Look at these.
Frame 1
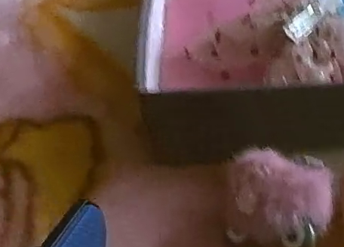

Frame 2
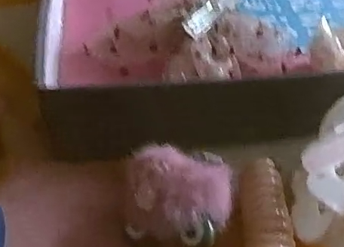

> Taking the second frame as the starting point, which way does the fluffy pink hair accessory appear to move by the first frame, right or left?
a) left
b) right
b)
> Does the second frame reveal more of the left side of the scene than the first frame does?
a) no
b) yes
a)
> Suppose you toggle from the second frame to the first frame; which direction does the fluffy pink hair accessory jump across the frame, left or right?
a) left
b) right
b)
